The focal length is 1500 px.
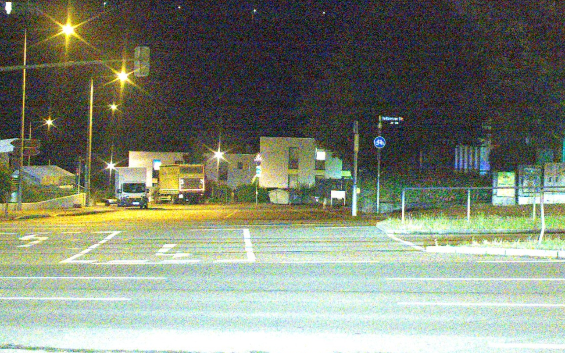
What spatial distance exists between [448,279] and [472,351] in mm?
7076

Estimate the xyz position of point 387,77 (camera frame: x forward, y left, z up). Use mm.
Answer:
(57923, -4030, 3798)

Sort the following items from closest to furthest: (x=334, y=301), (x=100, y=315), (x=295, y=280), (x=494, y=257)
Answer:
(x=100, y=315), (x=334, y=301), (x=295, y=280), (x=494, y=257)

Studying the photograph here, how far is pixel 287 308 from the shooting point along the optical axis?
53.9 feet

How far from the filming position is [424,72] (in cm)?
5770

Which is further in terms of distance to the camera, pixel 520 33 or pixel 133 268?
pixel 520 33

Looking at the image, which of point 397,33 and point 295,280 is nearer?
point 295,280

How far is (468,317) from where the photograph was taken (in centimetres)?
1564

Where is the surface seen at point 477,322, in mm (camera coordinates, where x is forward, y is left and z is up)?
(15338, -2000, -1491)

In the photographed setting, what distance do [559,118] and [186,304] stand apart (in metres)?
36.3

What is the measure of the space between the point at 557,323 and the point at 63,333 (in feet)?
16.3

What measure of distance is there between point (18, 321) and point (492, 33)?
151 feet

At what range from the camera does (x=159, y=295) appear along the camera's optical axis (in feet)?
58.8

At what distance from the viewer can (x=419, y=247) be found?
1092 inches

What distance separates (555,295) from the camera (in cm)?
1813

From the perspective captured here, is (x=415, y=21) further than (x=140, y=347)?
Yes

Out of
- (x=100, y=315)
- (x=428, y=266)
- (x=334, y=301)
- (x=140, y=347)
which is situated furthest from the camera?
(x=428, y=266)

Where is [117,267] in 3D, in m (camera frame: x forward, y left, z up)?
(22.58, 2.47, -1.36)

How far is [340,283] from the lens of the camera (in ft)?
64.7

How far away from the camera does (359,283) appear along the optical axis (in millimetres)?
19687

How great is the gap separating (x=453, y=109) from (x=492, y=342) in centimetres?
4429

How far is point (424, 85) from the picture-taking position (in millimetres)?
57866

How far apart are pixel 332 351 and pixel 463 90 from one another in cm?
4548
